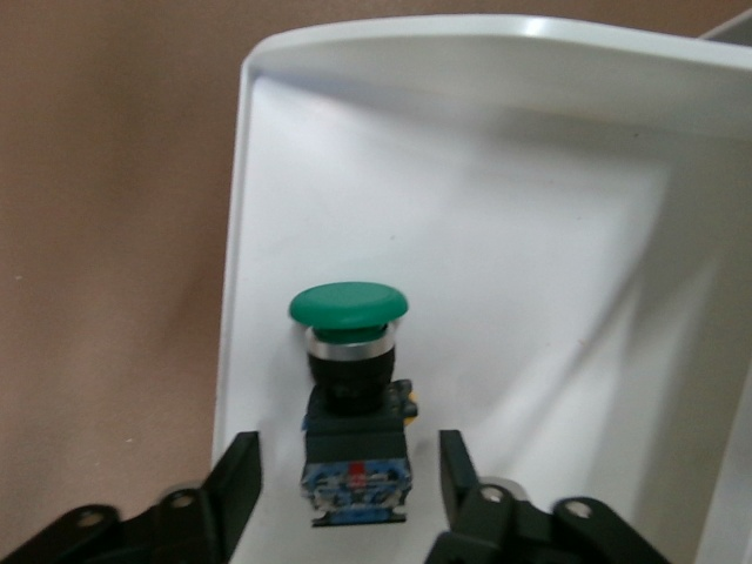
TCP vertical move in camera frame for the button near (348, 404): Up
